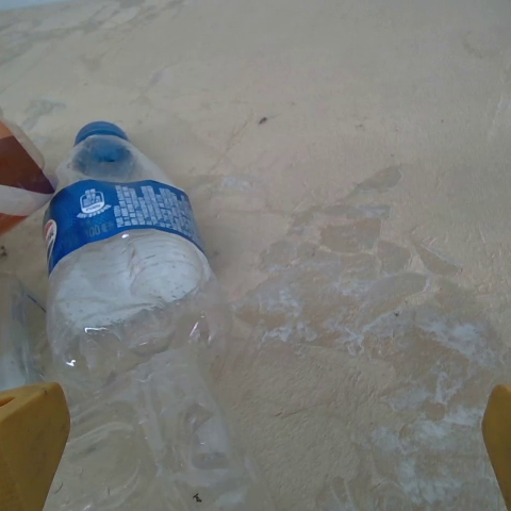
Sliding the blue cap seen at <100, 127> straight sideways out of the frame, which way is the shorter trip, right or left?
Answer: Left.
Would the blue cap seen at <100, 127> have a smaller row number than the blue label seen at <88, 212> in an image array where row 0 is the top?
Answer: Yes.
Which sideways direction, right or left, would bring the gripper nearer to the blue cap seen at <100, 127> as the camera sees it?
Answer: Left.
